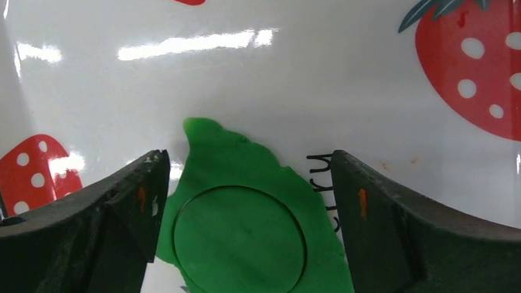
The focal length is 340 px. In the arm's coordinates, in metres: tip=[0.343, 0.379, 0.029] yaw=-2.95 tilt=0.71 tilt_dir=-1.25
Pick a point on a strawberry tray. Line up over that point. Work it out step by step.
Strawberry tray: pixel (378, 42)
Going straight down, the gripper lands at: (249, 155)
Gap right in the picture ≈ 0.055 m
Gap up in the picture ≈ 0.051 m
Picture right, in the arm's axes = (cos(yaw), sin(yaw)) = (cos(-2.95), sin(-2.95)) = (-0.982, -0.190)
Picture up, in the arm's axes = (-sin(yaw), cos(yaw)) = (0.190, -0.982)
Move = gap right × picture right + gap up × picture up = 0.055 × (-0.982, -0.190) + 0.051 × (0.190, -0.982) = (-0.044, -0.061) m
Target = tip + move = (0.343, 0.379) + (-0.044, -0.061) = (0.299, 0.318) m
Length of the move = √((-0.044)² + (-0.061)²) = 0.075 m
Lined up before the move (within 0.02 m)? 0.075 ≥ 0.02, so no
